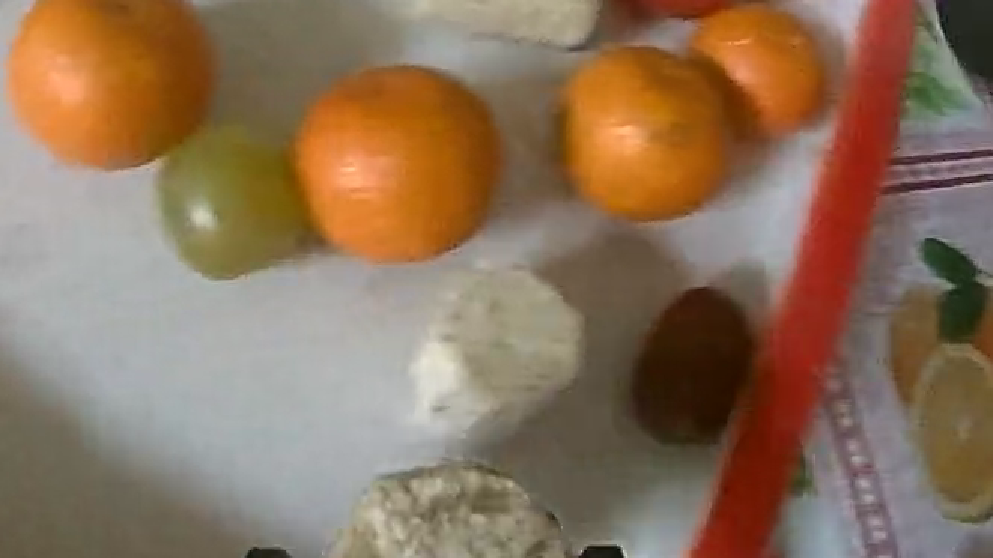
Turn the photo upside down with a half-turn. Is the green tomato at (x=226, y=200) then to the right or left of the dark red fruit at (x=691, y=360)? right
If the camera pans right, will the dark red fruit at (x=691, y=360) drift toward the middle of the frame? yes
Ranked by vertical place in the image, with rank 1 nearest the top edge, which of the dark red fruit at (x=691, y=360) or the green tomato at (x=226, y=200) has the higher-numbered rank? the dark red fruit
Suppose the photo fades out column by column, beginning on the right. Is the green tomato at (x=226, y=200) gone before the middle of the picture? no
